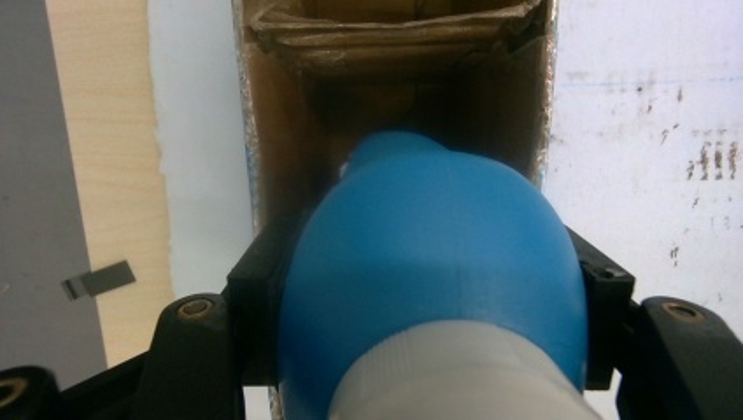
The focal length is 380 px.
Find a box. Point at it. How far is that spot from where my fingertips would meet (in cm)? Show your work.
Where the fingertips would meet: pixel (404, 235), depth: about 11.4 cm
Box: pixel (370, 91), depth: about 28.4 cm
Forward = object depth - fingertip depth = 28.4 - 11.4 = 17.0 cm
Right of the fingertips: about -1.1 cm
Down from the fingertips: about -9.6 cm
Straight-line distance = sqrt(forward^2 + right^2 + down^2) = sqrt(17.0^2 + (-1.1)^2 + (-9.6)^2) = 19.6 cm
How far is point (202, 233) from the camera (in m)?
0.313
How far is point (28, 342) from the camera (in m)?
0.356
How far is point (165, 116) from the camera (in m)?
0.297
